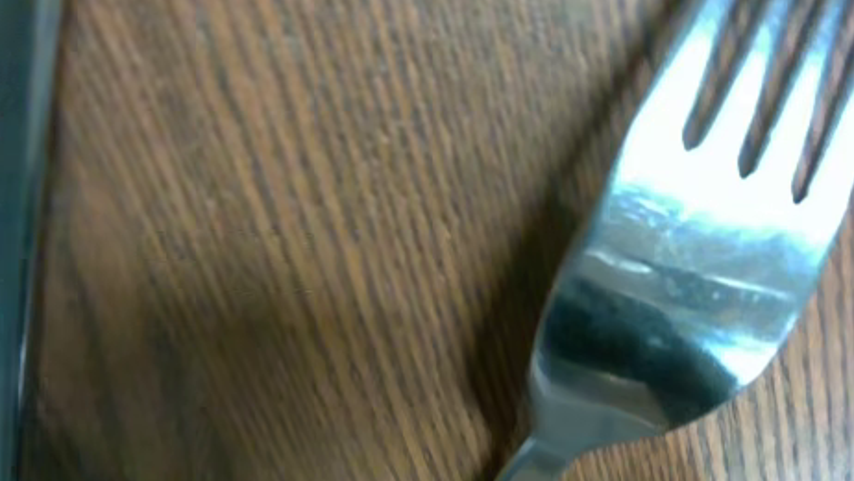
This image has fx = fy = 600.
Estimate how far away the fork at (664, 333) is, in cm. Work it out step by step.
Actual size ≈ 2.4 cm
Opposite edges: (556, 280), (755, 378)
Size in pixels = sqrt((755 - 556)^2 + (378 - 280)^2) = 222 px
Depth = focal length * actual size / size in pixels = 600 * 2.4 / 222 = 6.5 cm
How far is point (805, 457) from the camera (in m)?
0.09
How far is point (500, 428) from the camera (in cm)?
8.9
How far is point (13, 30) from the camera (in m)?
0.07
